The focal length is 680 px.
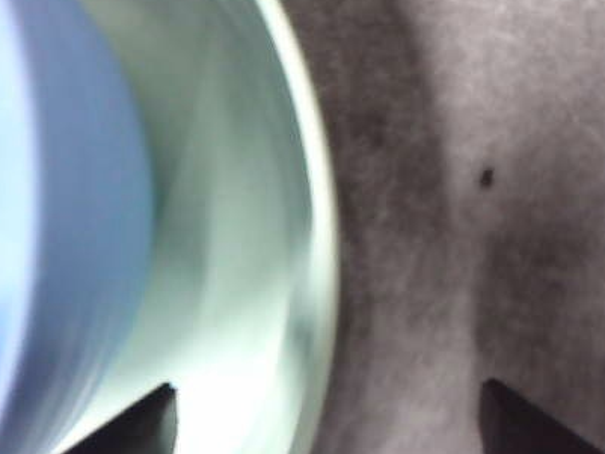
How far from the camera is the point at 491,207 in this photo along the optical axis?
0.419ft

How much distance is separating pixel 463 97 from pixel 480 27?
1.3cm

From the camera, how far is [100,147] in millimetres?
118

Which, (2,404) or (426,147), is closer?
(2,404)

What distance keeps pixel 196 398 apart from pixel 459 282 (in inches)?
2.63

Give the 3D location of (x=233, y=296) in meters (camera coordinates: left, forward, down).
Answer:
(0.016, 0.152, 0.016)

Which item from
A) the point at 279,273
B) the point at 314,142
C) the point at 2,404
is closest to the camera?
the point at 2,404

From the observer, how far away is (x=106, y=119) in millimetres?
123

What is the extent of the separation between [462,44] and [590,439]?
77 mm

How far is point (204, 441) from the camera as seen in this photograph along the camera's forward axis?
0.154 meters

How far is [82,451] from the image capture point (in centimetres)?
9.5

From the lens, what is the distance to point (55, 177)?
3.91 inches

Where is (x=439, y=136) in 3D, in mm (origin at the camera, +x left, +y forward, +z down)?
(-27, 132, -18)

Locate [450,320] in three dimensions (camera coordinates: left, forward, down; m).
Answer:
(-0.029, 0.131, 0.018)

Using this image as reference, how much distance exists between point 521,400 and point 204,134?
0.090 m

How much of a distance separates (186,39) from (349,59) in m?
0.042

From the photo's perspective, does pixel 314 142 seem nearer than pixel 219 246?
Yes

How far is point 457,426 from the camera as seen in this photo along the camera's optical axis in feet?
0.426

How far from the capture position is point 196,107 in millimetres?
159

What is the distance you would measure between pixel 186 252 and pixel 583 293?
8.7 centimetres

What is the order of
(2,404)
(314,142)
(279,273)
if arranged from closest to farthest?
(2,404) → (314,142) → (279,273)

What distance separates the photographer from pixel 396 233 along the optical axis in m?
0.136

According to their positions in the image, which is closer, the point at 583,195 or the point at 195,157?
the point at 583,195
